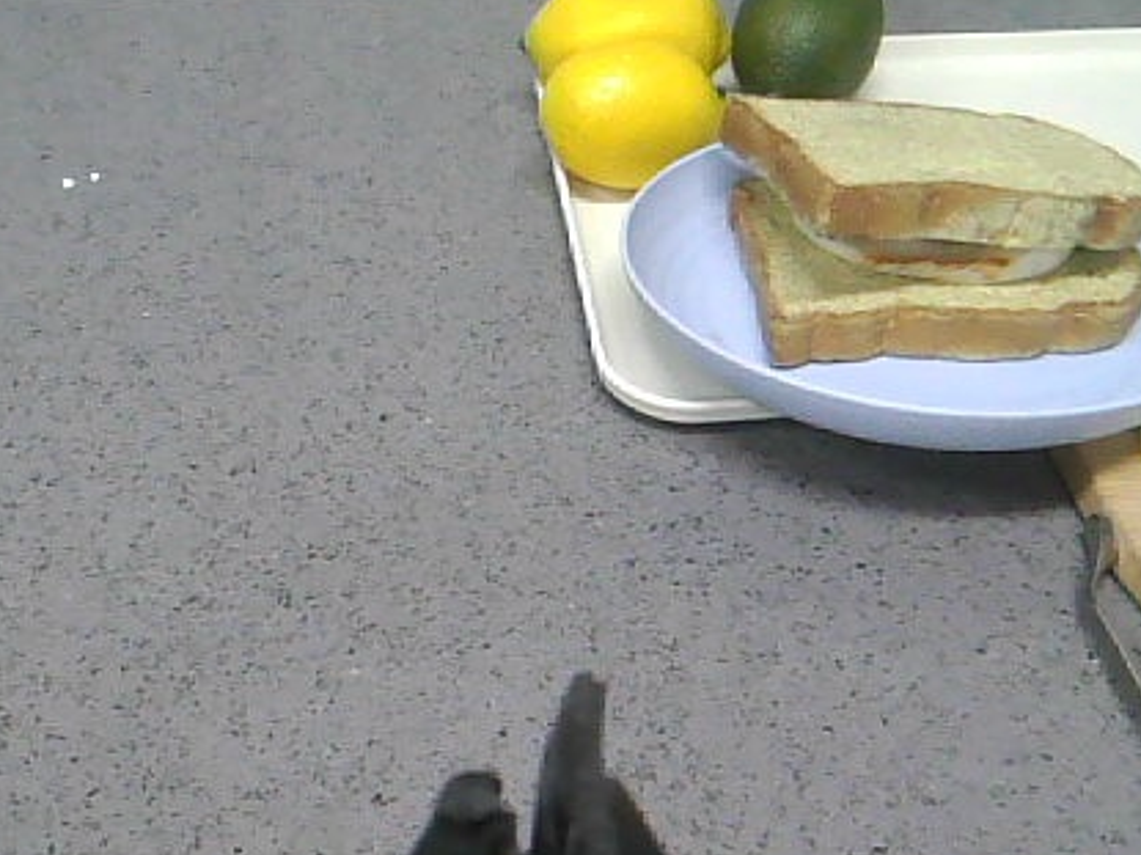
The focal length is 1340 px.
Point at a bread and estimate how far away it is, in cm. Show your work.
Location: (831, 309)
Opposite edges: (749, 268), (1122, 337)
Size in pixels = sqrt((1122 - 749)^2 + (337 - 268)^2) = 379 px
Actual size: about 13.0 cm
Depth = focal length * actual size / size in pixels = 1340 * 13.0 / 379 = 46.0 cm
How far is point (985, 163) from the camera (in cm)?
46.5
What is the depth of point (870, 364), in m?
0.469
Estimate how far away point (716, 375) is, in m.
0.444
